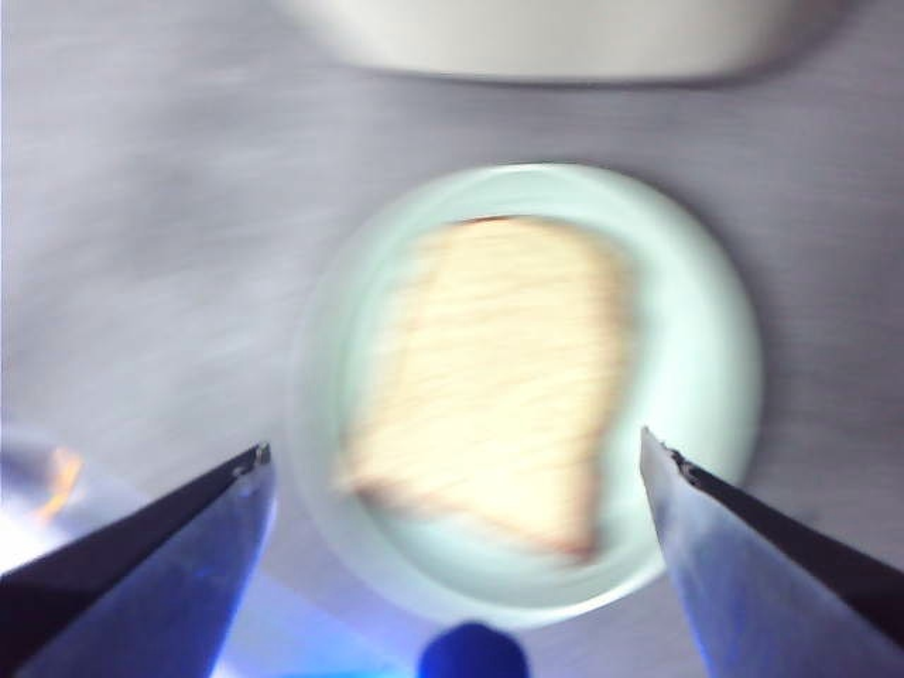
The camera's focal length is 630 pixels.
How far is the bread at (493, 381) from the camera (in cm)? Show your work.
Real size ≈ 13.2 cm
Opposite edges: (467, 513), (526, 218)
Size in pixels = √((526 − 467)² + (513 − 218)²) = 301 px
Distance = focal length × real size ÷ size in pixels = 630 × 13.2 ÷ 301 = 27.6 cm
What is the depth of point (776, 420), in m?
0.241
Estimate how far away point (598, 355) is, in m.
0.256
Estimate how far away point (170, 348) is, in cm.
40.5
